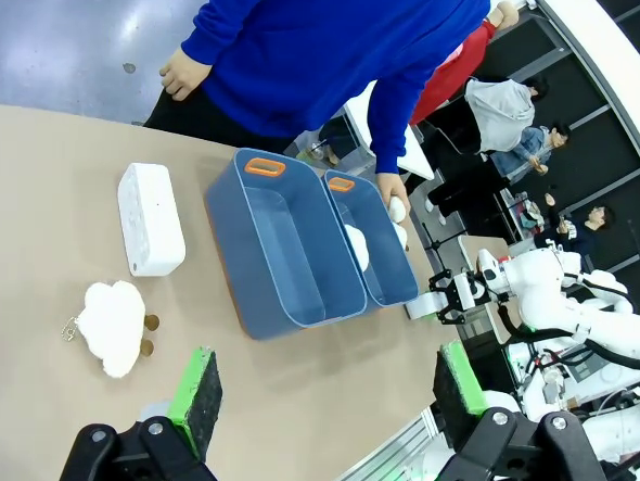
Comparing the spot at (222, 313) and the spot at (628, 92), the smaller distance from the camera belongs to the spot at (222, 313).
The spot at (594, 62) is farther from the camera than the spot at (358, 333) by 2.398 metres.
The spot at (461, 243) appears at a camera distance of 1.898 metres.
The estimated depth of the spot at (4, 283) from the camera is 0.320 metres.
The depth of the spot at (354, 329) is 0.731 metres.
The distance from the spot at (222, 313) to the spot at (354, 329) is 0.293 metres.
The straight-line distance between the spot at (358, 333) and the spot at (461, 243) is 1.341 metres.
